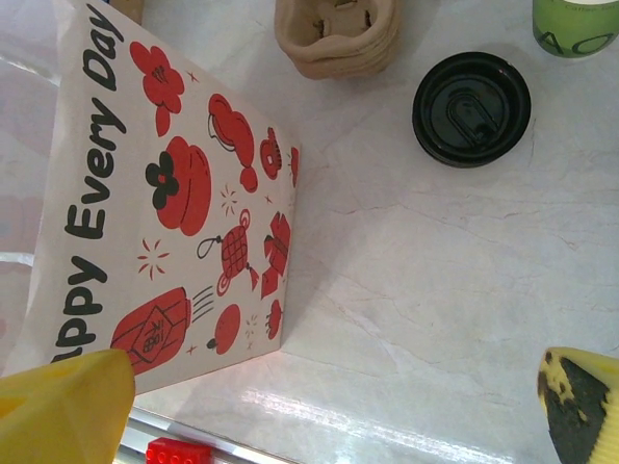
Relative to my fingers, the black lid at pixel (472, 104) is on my right.
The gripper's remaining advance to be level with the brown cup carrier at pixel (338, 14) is 365 mm.
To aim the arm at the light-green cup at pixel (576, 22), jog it 170 mm to the right and 69 mm up.
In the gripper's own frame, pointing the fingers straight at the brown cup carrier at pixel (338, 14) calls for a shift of 7 mm to the right and 74 mm up.
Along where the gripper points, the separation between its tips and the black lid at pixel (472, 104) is 281 mm.
